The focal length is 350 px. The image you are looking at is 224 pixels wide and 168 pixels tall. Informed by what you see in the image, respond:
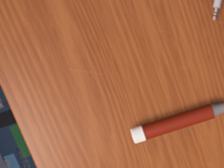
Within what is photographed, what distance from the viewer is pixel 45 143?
42.3 centimetres

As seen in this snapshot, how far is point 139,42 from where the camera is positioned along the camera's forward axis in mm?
406

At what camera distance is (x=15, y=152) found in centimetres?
106.6

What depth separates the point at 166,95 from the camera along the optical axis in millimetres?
410

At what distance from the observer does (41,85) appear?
1.368ft

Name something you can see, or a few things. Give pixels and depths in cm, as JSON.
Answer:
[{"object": "marker", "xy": [181, 120], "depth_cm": 39.4}, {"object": "plug", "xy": [218, 1], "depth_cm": 38.9}]

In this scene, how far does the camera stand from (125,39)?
40.7cm
